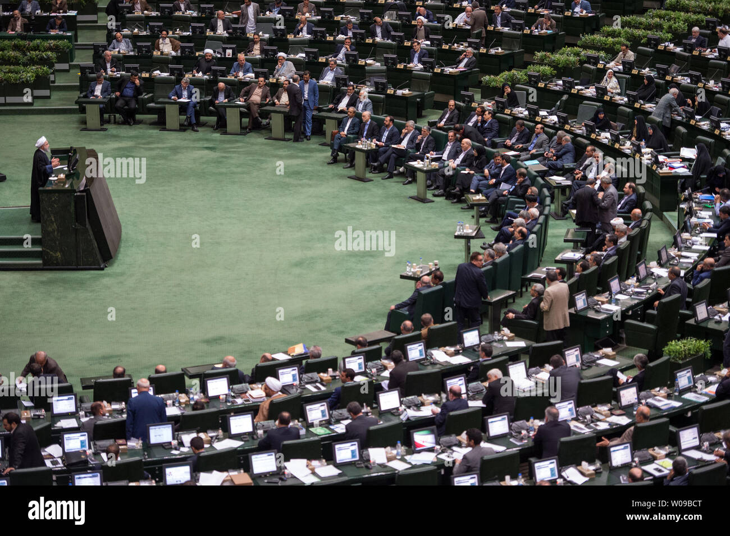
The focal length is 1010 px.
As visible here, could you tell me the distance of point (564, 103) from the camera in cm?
2441

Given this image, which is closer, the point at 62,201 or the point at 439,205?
the point at 62,201

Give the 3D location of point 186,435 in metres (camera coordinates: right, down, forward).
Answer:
(-2.08, 1.95, 11.76)

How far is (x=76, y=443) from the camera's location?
11328mm

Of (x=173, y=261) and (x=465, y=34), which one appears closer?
(x=173, y=261)

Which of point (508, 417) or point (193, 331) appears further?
point (193, 331)

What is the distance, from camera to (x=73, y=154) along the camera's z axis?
1841 cm

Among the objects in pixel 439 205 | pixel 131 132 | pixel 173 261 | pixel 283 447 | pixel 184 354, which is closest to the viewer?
pixel 283 447

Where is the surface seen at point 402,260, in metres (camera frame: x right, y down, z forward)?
(0.68, -0.13, 18.23)

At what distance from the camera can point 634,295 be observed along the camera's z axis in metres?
15.4

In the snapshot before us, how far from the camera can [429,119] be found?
2606 cm

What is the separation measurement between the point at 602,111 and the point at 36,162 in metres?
12.3

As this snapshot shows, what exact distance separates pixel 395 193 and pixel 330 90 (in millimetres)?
5333

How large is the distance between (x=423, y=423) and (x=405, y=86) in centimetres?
1623

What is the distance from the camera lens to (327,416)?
12023 millimetres

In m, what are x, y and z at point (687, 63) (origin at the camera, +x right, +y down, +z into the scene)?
(8.23, -5.23, 25.77)

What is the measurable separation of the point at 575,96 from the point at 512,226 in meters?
8.03

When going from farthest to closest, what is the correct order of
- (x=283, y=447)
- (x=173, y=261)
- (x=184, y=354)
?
(x=173, y=261) > (x=184, y=354) > (x=283, y=447)

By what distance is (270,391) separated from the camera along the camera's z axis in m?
12.5

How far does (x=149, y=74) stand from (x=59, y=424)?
1696cm

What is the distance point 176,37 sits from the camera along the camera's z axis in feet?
95.0

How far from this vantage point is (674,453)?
11250 mm

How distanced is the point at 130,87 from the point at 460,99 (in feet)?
28.6
